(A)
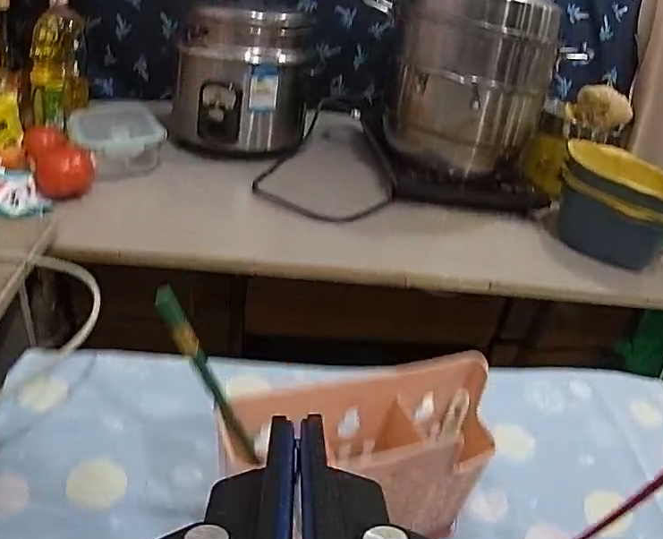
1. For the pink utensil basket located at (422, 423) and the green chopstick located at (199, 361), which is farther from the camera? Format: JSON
{"answer": "pink utensil basket"}
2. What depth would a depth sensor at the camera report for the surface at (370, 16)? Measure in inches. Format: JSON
{"answer_in": 42.1}
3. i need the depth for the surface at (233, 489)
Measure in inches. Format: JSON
{"answer_in": 3.7}
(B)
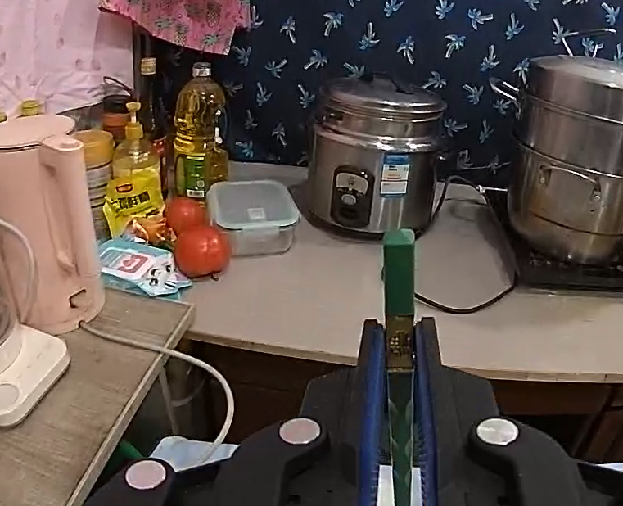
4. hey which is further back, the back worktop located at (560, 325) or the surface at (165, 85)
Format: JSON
{"answer": "surface at (165, 85)"}
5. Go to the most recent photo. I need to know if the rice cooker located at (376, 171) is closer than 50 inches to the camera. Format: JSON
{"answer": true}
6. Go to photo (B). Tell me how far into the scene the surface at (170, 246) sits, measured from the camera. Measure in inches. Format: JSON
{"answer_in": 30.2}
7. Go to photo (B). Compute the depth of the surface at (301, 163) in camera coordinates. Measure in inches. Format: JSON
{"answer_in": 47.3}
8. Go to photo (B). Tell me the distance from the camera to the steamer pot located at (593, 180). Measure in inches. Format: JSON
{"answer_in": 26.3}
